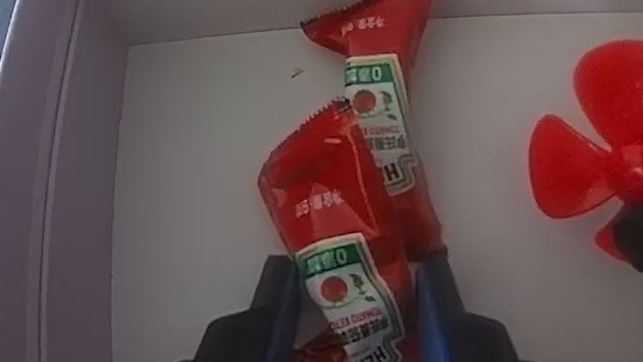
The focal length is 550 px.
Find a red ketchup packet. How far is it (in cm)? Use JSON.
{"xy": [330, 207], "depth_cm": 11.9}
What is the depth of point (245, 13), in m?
0.147
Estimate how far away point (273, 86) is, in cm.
15.0
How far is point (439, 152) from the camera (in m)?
0.143
